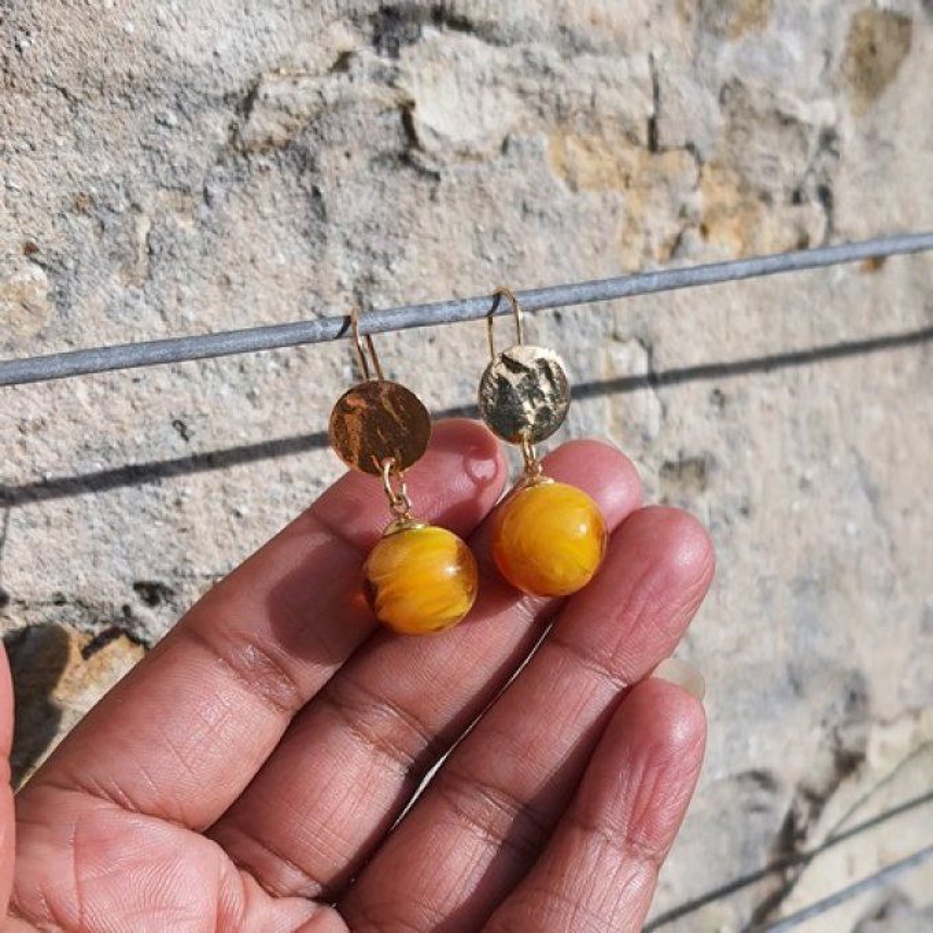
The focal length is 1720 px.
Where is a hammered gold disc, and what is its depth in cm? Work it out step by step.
Pixel: (379, 426)
Edge pixels: (328, 428), (430, 426)
Span in pixels = √((430 − 328)² + (428 − 426)²) = 102 px
Physical span ≈ 1.4 cm
Depth = focal length × physical span / span in pixels = 1720 × 1.4 / 102 = 23.6 cm
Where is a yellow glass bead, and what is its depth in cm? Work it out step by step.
Pixel: (549, 538)
Edge pixels: (509, 582), (587, 495)
Span in pixels = √((587 − 509)² + (582 − 495)²) = 117 px
Physical span ≈ 1.5 cm
Depth = focal length × physical span / span in pixels = 1720 × 1.5 / 117 = 22.1 cm
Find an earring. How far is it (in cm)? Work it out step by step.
Pixel: (408, 546)
Edge pixels: (353, 313), (432, 631)
Span in pixels = √((432 − 353)² + (631 − 313)²) = 328 px
Physical span ≈ 4.3 cm
Depth = focal length × physical span / span in pixels = 1720 × 4.3 / 328 = 22.5 cm
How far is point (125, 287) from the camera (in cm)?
23.2
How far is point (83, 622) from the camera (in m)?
0.238
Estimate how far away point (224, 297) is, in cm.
23.8
